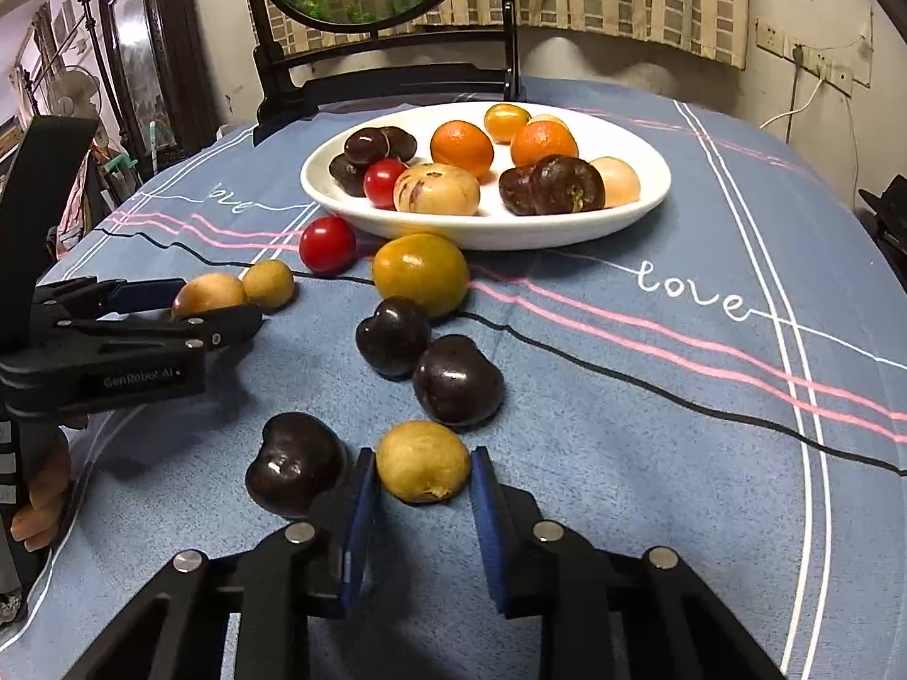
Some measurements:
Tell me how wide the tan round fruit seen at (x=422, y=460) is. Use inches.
1.1 inches.

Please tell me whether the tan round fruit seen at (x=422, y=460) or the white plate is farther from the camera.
The white plate.

